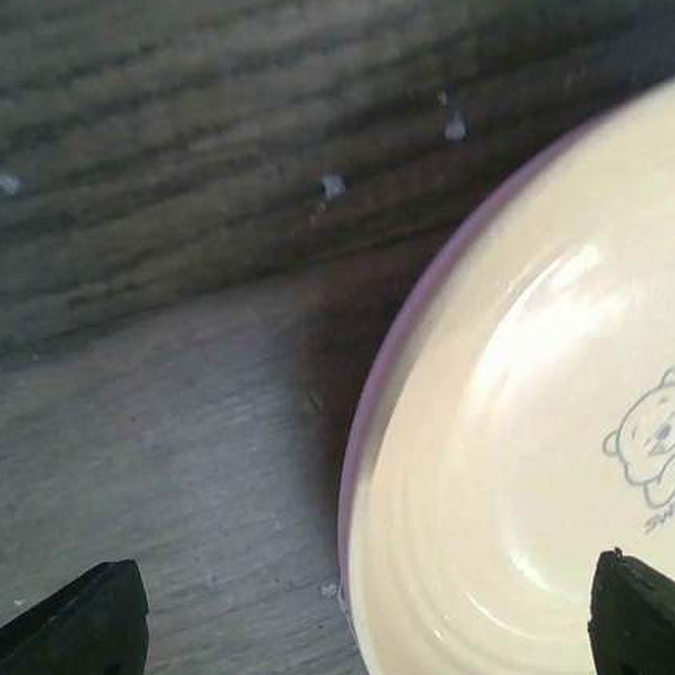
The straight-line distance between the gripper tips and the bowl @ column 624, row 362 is 10cm.
